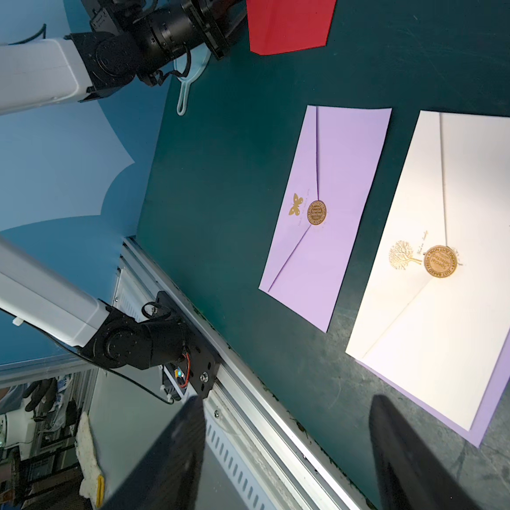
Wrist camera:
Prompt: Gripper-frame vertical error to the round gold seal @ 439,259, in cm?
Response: Move 3.2 cm down.

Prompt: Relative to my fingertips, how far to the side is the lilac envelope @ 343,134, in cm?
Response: Approximately 6.5 cm right.

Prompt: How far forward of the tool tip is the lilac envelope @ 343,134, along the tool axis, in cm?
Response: The lilac envelope @ 343,134: 27.4 cm.

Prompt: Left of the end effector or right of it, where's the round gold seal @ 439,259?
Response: Going by the photo, right.

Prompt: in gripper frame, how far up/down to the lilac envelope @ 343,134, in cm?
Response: The gripper should go 4.6 cm up.

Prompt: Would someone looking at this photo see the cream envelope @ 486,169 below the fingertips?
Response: No.

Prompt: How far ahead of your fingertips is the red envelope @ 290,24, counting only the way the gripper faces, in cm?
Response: Approximately 39.7 cm.

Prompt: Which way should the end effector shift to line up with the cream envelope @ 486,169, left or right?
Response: The cream envelope @ 486,169? right.

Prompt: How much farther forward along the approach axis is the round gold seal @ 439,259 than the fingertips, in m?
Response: It's 0.157 m.

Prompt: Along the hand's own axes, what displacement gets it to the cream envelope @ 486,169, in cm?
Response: Move the gripper 15.9 cm right, 3.4 cm up and 17.1 cm forward.

